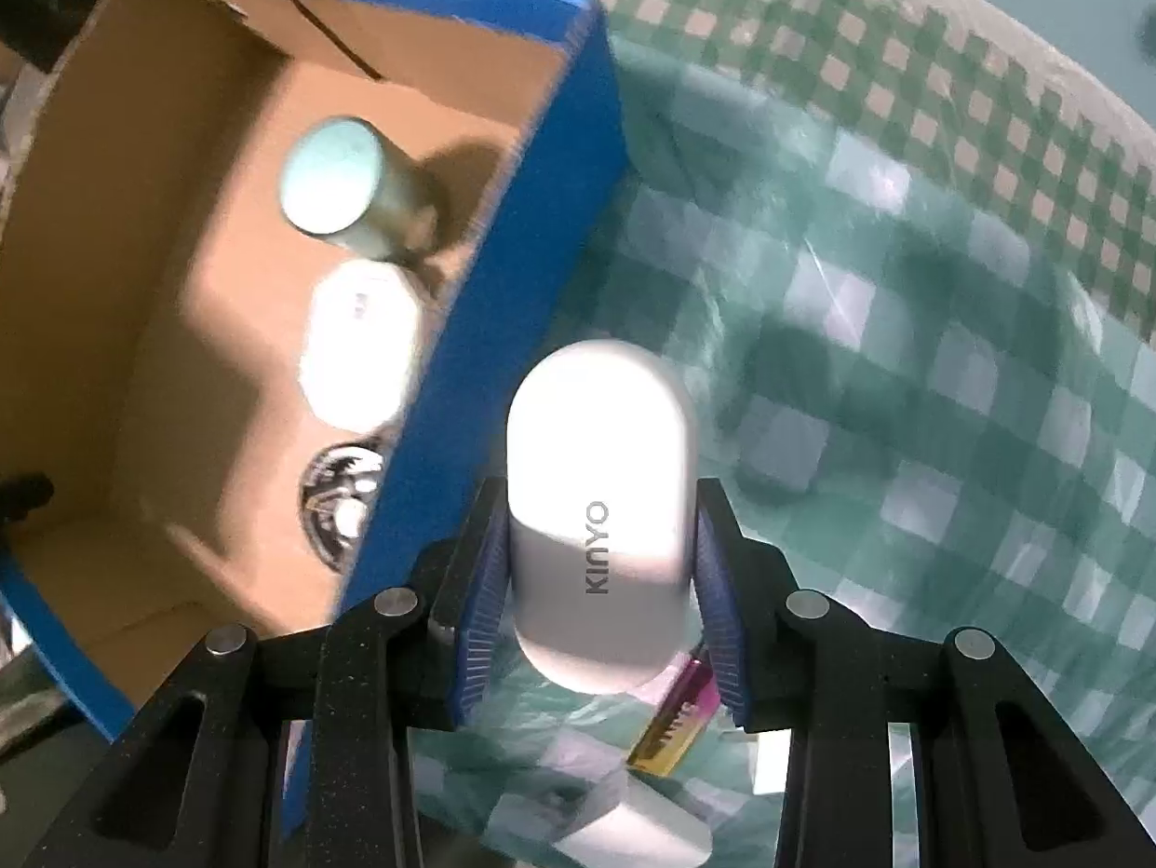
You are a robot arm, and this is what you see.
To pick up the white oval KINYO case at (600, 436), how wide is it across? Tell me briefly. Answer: Looks like 3.5 centimetres.
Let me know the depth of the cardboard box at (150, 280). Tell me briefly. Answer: Depth: 24.3 centimetres.
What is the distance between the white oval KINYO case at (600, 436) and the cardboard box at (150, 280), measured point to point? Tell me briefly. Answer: ~29.0 centimetres
